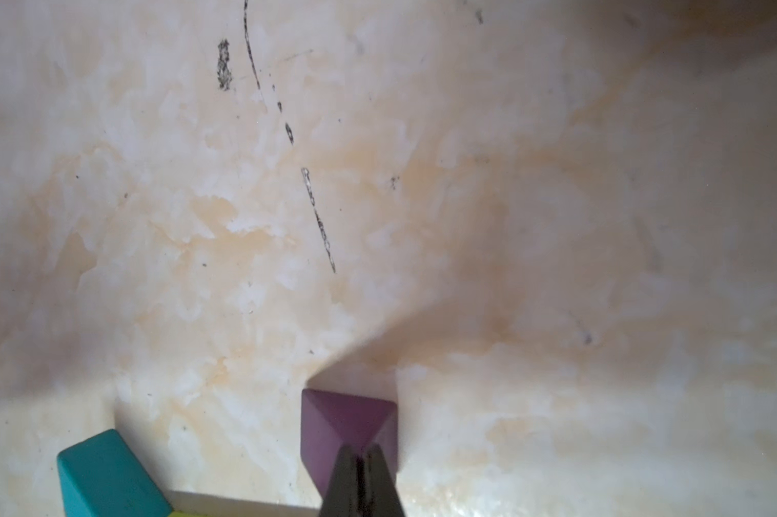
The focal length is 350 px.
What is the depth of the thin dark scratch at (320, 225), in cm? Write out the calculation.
Real size ≈ 4.4 cm
Endpoints: (303, 167), (335, 273)
Apparent size = √((335 − 303)² + (273 − 167)²) = 111 px
Depth = focal length × real size ÷ apparent size = 350 × 4.4 ÷ 111 = 13.9 cm
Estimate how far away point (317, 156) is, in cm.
14.2
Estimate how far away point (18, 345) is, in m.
0.24
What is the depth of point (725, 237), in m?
0.10
